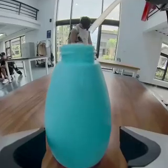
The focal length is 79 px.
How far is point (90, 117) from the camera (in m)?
0.071
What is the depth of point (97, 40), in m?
3.596
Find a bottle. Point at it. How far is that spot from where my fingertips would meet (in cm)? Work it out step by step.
Where the fingertips would meet: pixel (89, 126), depth ≈ 11.0 cm
Bottle: pixel (78, 107), depth ≈ 6.9 cm
Forward = object depth - fingertip depth = 6.9 - 11.0 = -4.1 cm
Right of the fingertips ≈ -1.3 cm
Down from the fingertips ≈ -3.9 cm
Straight-line distance = √(forward² + right² + down²) = √((-4.1)² + (-1.3)² + (-3.9)²) = 5.8 cm
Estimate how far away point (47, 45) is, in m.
3.702
